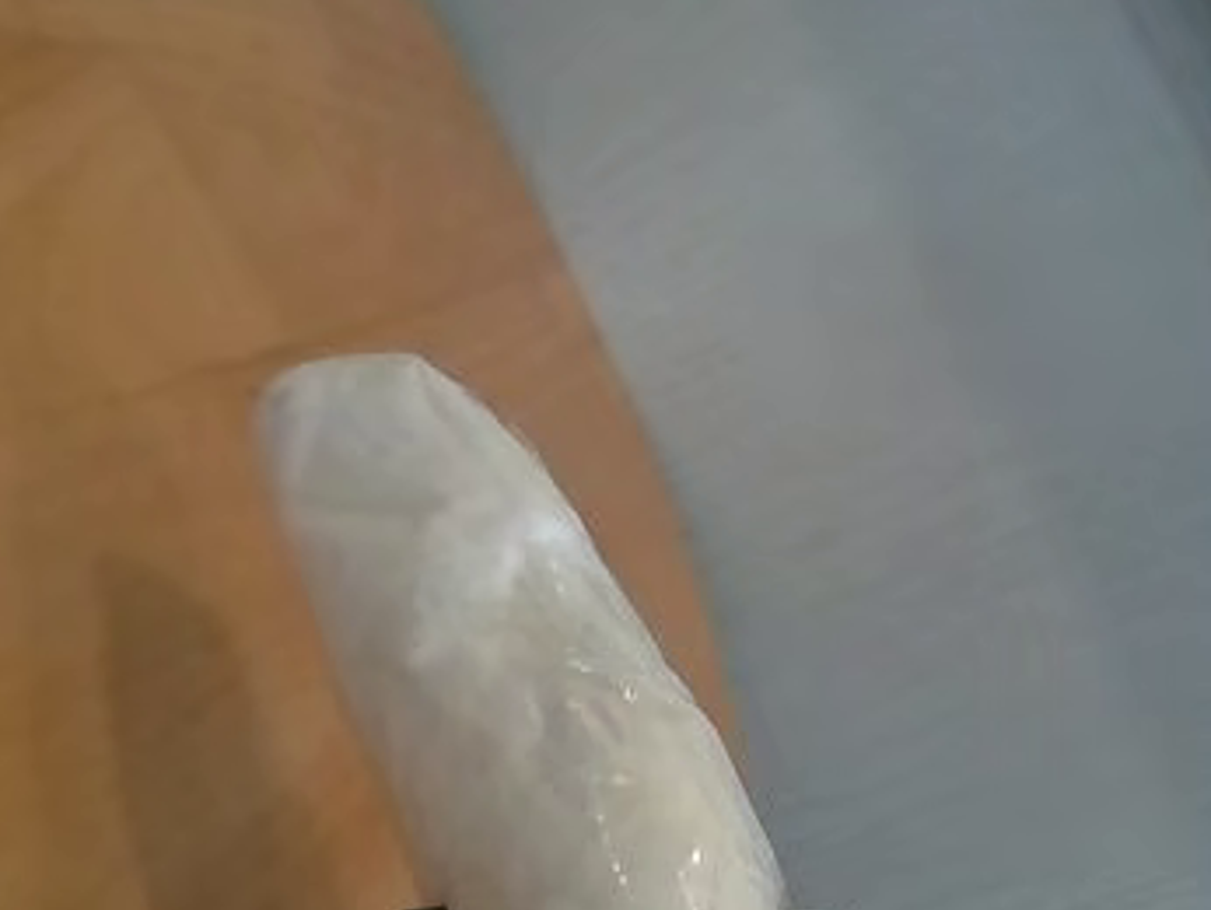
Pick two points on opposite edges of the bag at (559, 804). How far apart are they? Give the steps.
True size ≈ 4.2 cm
Edges: (413, 857), (727, 745)
Apparent size = √((727 - 413)² + (857 - 745)²) = 333 px
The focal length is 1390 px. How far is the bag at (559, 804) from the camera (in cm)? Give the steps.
Distance = focal length · true size / apparent size = 1390 · 4.2 / 333 = 17.5 cm
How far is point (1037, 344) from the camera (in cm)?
46.9
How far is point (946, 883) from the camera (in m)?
0.494
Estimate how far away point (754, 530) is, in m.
0.514
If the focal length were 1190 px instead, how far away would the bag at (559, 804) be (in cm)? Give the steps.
Distance = focal length · true size / apparent size = 1190 · 4.2 / 333 = 15.0 cm
